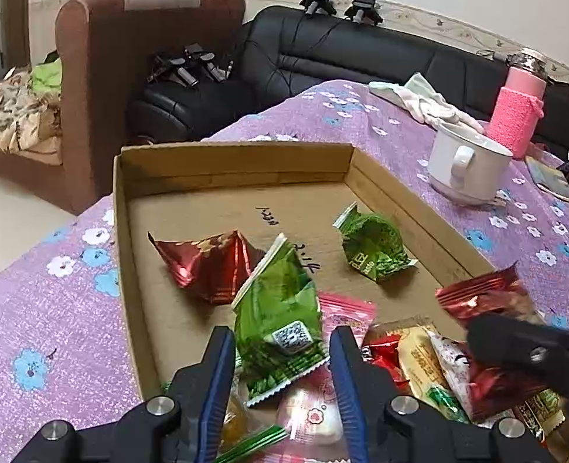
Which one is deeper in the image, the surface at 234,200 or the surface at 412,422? Farther: the surface at 234,200
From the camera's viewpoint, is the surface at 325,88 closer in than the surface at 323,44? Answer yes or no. Yes.
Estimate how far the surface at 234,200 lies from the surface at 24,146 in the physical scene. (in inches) That's roughly 57.4 inches.
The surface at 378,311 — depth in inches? About 8.1 inches.
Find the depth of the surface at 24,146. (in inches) About 47.6 inches.
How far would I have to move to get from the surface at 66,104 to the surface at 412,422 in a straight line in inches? About 54.7 inches apart.
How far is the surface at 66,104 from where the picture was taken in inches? 42.3 inches, roughly.
